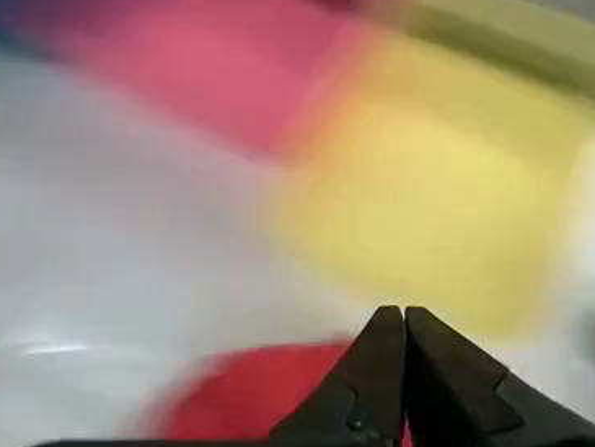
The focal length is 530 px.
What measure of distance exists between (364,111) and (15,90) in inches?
12.01

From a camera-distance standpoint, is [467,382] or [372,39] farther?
[372,39]

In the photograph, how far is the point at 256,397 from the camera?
328 millimetres

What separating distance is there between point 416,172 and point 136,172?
22.8 cm

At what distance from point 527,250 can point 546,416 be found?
362 millimetres

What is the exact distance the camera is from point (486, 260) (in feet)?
1.280

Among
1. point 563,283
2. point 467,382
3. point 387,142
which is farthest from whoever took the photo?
point 387,142

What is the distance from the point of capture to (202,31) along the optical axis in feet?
1.632

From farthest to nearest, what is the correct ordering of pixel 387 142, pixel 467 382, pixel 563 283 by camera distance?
1. pixel 387 142
2. pixel 563 283
3. pixel 467 382

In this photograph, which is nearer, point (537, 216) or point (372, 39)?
point (537, 216)

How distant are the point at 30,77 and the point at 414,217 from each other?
36.0 centimetres

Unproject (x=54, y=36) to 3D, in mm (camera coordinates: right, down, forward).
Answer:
(-217, -168, 506)

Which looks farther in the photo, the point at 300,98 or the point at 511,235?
the point at 300,98

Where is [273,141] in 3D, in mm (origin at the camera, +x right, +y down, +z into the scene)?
(-19, -68, 445)

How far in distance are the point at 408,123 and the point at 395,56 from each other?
0.226ft

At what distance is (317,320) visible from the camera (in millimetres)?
384

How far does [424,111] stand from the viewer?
444 mm

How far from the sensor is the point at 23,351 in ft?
1.298

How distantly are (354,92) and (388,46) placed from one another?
57 mm

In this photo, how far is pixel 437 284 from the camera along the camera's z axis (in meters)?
0.386

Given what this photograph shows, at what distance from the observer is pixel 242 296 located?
0.396m

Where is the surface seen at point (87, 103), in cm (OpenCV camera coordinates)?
(-17.9, -10.3, 47.9)

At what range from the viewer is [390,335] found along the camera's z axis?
8.7cm
